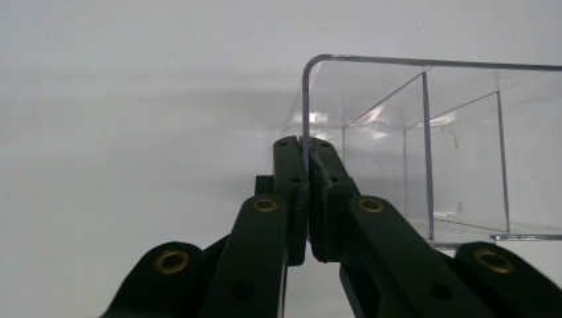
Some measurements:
Prompt: Is pixel (37, 281) more than 0.38 m from where the picture was taken? (yes/no)
Response: no

Prompt: What's the z-distance of pixel (524, 178) from the camera? Answer in a sentence.
Response: It's 0.243 m away.

Prompt: Work out how far pixel (465, 49) is from the camera's viewpoint. Tell me briefly.
Response: Close to 0.265 m.

